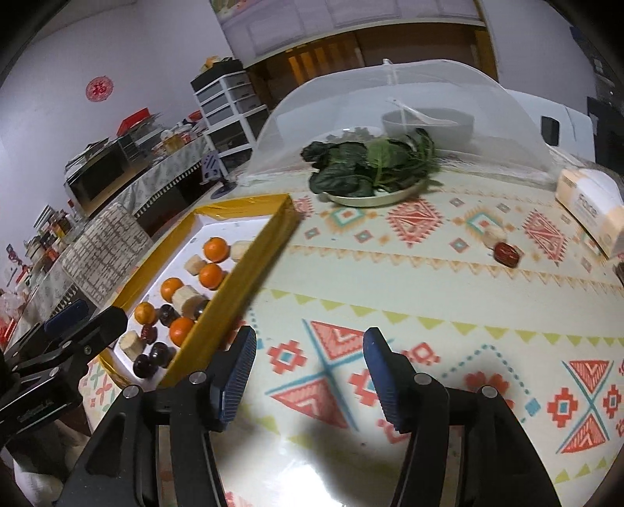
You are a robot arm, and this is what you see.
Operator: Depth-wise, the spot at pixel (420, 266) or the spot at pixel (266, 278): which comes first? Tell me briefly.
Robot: I'd say the spot at pixel (420, 266).
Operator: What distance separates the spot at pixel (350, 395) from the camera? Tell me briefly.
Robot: Roughly 6.2 inches.
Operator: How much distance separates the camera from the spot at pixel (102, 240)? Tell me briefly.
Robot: Looks like 28.8 inches.
